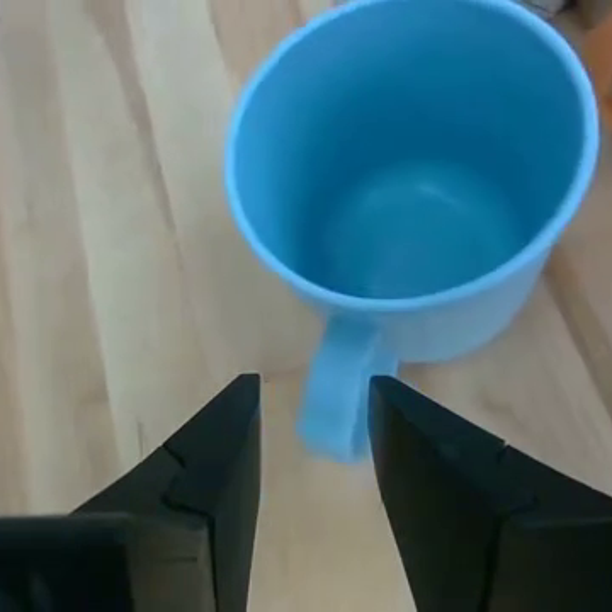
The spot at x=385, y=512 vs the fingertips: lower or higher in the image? Lower.
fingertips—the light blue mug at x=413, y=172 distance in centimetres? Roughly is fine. 13 centimetres.
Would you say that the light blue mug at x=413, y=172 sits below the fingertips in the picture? No.
